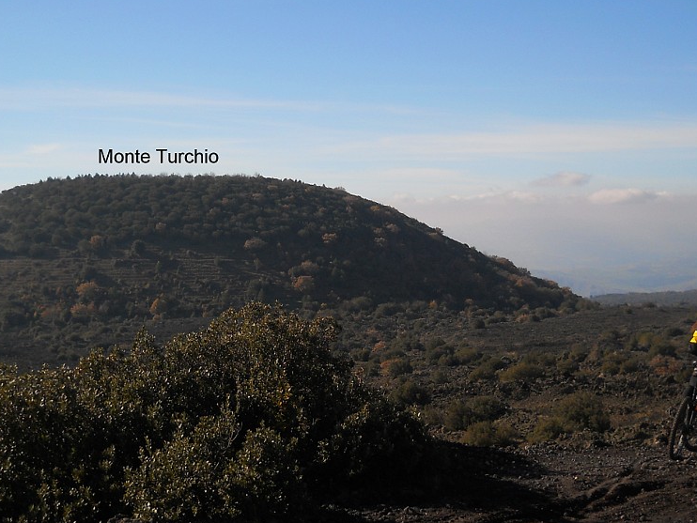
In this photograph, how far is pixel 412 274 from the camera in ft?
159

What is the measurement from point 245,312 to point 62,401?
2493 millimetres

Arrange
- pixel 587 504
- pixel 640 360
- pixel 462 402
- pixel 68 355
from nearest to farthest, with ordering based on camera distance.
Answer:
pixel 587 504 < pixel 462 402 < pixel 640 360 < pixel 68 355

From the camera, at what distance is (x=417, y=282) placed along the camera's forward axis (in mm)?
47667

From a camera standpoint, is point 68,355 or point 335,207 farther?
point 335,207

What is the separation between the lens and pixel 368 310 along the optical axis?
136ft

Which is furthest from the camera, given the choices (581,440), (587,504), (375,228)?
(375,228)

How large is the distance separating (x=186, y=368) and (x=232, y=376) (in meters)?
0.59

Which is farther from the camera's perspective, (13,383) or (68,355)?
(68,355)

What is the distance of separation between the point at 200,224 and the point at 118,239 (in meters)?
5.45

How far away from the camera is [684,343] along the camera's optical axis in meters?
26.1

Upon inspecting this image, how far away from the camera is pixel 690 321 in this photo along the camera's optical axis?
32929 mm

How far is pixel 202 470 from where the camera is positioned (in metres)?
6.89

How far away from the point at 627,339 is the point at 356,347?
1138 centimetres

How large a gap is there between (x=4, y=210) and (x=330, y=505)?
53156mm

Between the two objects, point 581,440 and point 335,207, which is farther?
point 335,207

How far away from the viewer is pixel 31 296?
133 ft

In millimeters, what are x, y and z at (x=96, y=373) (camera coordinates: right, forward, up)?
(-3192, 9504, -1425)

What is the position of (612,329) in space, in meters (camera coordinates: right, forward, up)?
(11.88, 32.26, -3.04)

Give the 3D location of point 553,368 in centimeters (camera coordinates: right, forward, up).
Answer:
(641, 2247, -334)

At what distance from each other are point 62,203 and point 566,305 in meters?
35.6

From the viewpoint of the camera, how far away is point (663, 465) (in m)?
7.82

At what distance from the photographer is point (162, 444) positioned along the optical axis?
27.1 ft
